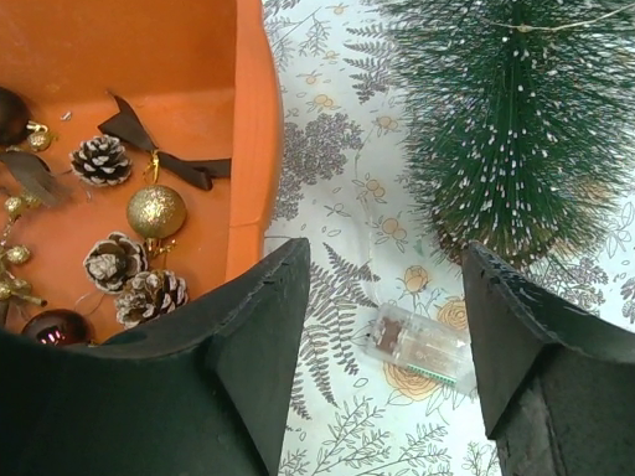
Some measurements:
Picture this frame reflected across its vertical center line. On which side of the dark ball at [61, 326], right or left, does the gold ball at [158, 210] land? Answer in JSON.
=> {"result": "left"}
If the gold ball at [158, 210] is handed over to where the dark ball at [61, 326] sits, which way does it travel in the image, left or right? Answer in JSON.
=> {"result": "left"}
If each half of the frame held a separate inventory, which half's inventory, left or right, would be missing the orange tray at [171, 39]? Answer in JSON.
=> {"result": "right"}
